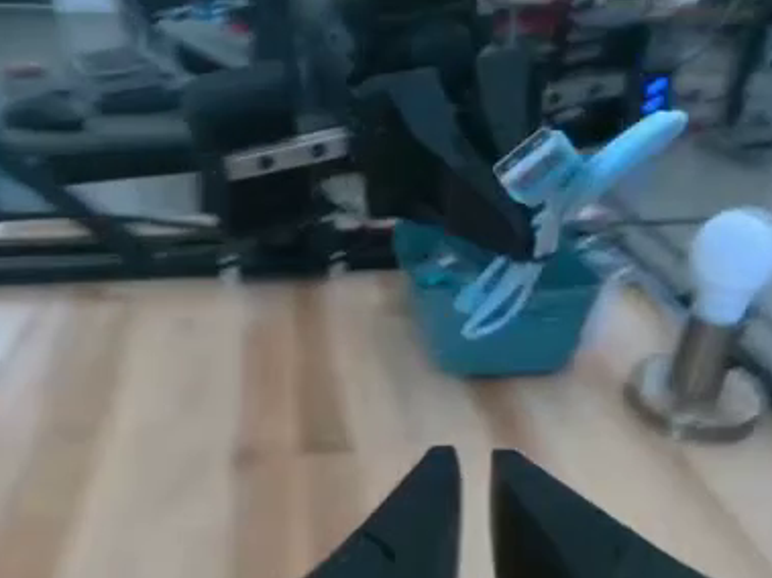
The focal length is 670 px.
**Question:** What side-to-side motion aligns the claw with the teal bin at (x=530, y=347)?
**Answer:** Right 0.079 meters.

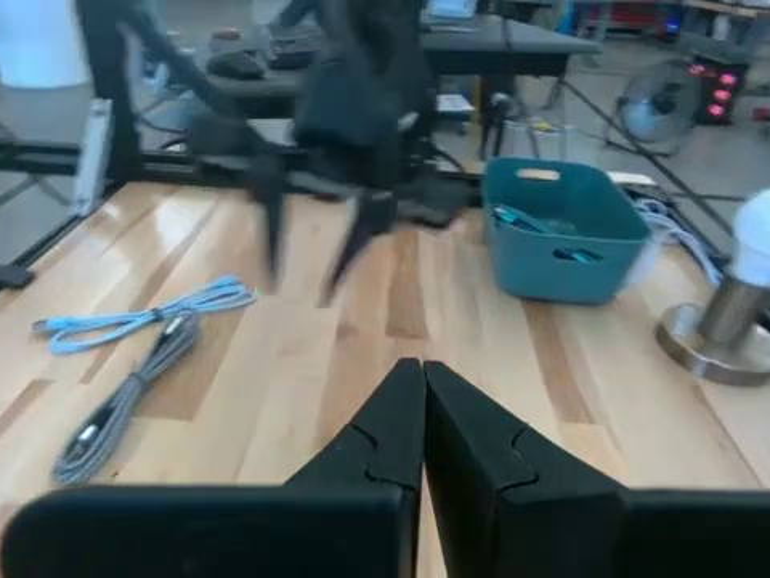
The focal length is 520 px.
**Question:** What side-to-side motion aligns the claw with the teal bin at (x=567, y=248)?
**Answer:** Right 0.164 meters.

